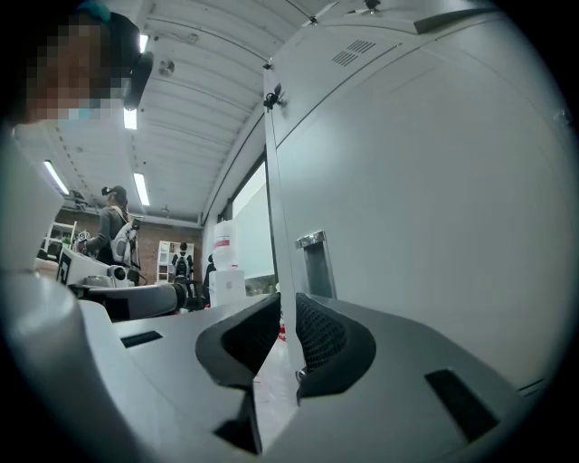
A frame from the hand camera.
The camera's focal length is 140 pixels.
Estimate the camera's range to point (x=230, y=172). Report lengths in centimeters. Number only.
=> 211.2
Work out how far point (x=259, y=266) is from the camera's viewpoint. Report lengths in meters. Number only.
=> 1.679
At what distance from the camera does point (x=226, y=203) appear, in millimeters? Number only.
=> 2900
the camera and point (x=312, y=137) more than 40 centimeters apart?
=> no
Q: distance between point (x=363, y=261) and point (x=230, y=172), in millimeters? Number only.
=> 2486
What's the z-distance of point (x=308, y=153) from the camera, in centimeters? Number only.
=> 16.5
